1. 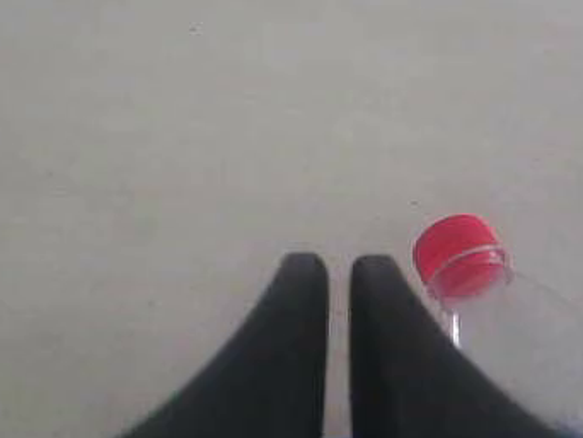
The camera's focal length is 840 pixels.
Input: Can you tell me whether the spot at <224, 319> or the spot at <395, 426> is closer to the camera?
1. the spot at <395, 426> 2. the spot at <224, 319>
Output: 1.
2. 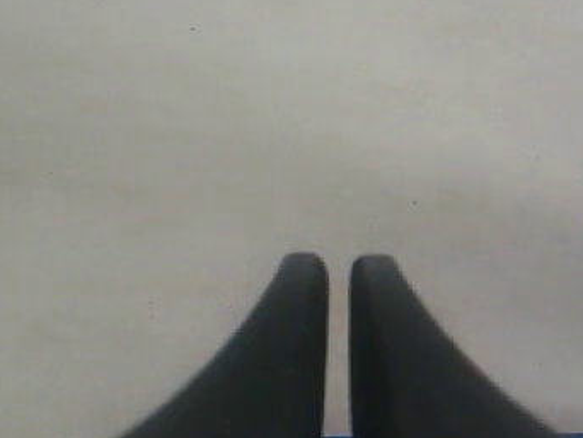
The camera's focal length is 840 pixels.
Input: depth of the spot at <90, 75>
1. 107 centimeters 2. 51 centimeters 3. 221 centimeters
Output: 2.
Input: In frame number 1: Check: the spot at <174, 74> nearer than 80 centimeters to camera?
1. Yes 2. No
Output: 1.
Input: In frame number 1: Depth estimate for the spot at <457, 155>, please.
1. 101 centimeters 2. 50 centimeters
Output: 2.
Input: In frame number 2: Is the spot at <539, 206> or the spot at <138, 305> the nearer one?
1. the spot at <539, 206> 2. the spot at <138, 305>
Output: 2.
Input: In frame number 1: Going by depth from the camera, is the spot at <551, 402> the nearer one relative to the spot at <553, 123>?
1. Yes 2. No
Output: 1.
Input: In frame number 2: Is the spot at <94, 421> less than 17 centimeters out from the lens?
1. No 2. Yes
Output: 1.
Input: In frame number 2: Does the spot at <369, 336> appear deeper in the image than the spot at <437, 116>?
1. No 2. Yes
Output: 1.
